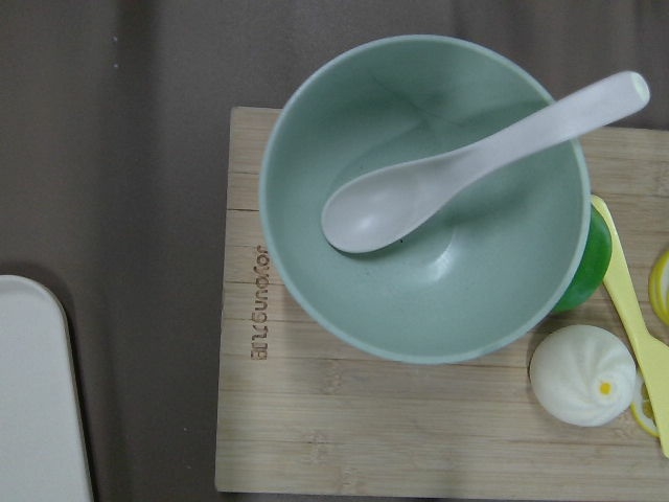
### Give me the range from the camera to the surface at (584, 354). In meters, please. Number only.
0.283

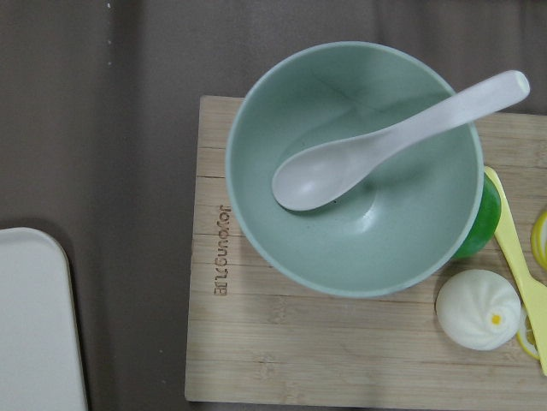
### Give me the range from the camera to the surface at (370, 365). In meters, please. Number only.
0.318

